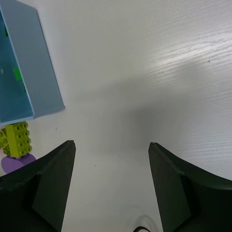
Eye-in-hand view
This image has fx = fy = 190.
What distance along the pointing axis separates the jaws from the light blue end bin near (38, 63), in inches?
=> 6.6 in
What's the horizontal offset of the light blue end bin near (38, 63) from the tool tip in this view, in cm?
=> left 10.9 cm
